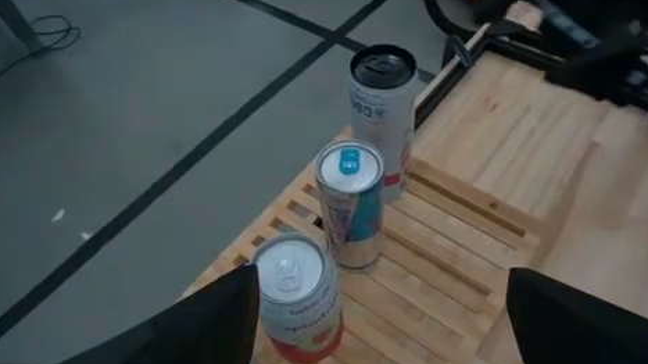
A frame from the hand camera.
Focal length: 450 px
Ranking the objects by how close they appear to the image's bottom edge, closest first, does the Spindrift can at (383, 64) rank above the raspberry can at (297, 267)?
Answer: No
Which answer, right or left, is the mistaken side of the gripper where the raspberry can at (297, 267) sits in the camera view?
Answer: Right
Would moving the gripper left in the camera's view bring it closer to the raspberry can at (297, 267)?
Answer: Yes
